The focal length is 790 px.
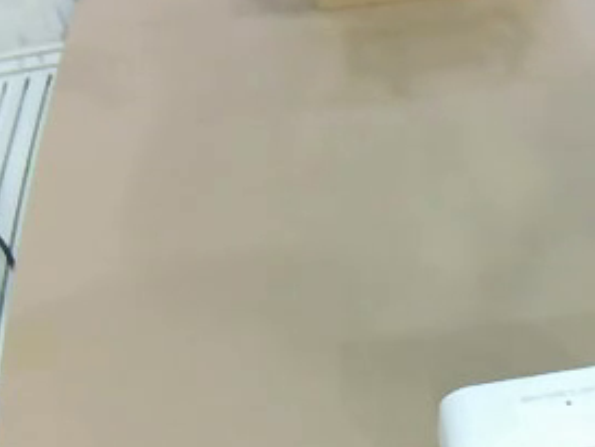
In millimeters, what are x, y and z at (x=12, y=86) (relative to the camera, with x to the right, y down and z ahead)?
(-357, -173, 942)

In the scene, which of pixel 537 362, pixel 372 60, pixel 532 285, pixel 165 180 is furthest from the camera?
pixel 372 60

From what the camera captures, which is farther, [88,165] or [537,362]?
[88,165]

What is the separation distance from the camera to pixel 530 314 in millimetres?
522

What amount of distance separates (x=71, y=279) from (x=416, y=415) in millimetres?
274

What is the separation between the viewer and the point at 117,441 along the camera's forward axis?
498mm

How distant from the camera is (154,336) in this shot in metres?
0.544

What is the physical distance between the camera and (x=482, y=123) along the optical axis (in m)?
0.636

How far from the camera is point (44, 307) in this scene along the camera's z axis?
56.8 cm

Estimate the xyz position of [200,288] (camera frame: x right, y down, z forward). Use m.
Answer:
(-0.070, 0.045, 0.564)

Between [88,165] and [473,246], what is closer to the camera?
[473,246]

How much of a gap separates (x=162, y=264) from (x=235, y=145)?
0.399 feet

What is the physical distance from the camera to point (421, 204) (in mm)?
589

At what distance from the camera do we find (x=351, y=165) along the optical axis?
2.033 ft

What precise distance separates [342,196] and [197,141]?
135mm

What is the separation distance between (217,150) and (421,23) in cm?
23.0

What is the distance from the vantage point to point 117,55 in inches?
28.95

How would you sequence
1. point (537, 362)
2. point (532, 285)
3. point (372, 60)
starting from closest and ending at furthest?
point (537, 362) < point (532, 285) < point (372, 60)

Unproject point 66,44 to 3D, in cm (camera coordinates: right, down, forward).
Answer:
(-23.1, -17.7, 75.7)

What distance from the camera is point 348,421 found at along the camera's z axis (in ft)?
1.603

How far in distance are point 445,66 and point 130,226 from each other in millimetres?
300

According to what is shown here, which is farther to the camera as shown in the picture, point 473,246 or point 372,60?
point 372,60

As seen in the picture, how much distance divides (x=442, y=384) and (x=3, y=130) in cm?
63.1
